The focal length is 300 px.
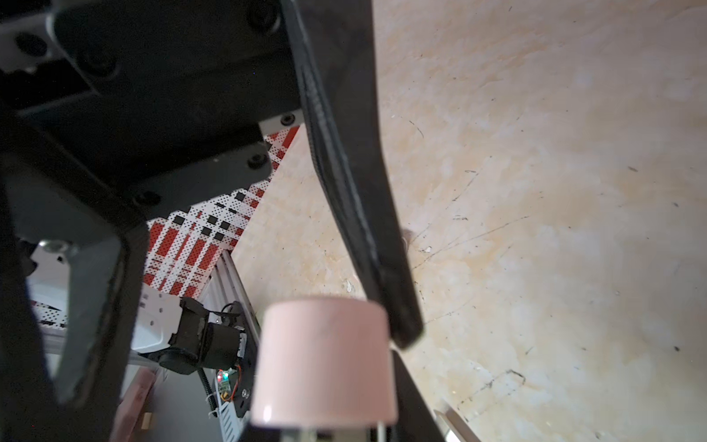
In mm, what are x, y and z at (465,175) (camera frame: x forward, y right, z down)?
(326, 119, -47)

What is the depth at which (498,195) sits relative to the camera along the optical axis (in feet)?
0.961

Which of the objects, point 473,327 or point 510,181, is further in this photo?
point 510,181

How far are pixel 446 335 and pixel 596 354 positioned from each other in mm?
105

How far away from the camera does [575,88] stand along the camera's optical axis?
278 mm

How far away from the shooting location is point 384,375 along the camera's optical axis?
64mm

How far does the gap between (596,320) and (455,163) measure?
184 mm

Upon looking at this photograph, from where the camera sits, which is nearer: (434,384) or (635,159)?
(635,159)

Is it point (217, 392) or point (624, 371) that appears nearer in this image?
point (624, 371)

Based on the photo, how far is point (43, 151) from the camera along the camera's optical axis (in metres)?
0.067

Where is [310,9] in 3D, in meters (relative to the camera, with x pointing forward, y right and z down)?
(0.060, -0.009, -0.042)

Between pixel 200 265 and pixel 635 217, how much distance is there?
0.802 metres

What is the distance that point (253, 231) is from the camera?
0.674 metres

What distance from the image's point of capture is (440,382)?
27.0 centimetres

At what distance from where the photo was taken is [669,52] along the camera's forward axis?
236 mm

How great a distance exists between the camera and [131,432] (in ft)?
2.091

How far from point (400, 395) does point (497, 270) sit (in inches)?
8.77
